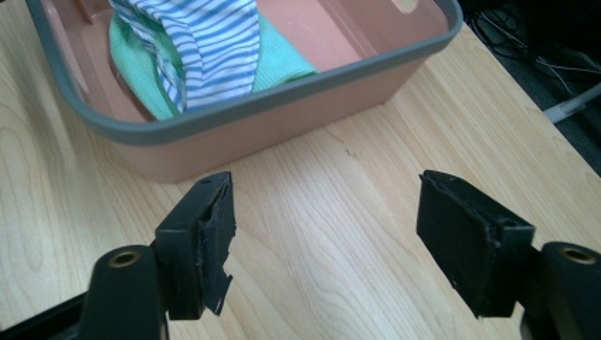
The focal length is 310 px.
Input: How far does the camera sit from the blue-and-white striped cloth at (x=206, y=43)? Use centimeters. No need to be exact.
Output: Roughly 25 cm.
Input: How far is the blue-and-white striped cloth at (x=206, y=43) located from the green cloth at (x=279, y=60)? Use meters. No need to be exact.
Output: My estimate is 0.06 m.
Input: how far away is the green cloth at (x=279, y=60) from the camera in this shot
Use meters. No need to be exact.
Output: I'd estimate 0.25 m.
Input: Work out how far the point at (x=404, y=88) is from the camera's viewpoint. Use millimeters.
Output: Around 314 mm.
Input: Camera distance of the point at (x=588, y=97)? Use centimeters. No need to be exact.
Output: It's 127 cm away.
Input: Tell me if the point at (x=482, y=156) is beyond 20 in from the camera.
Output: No
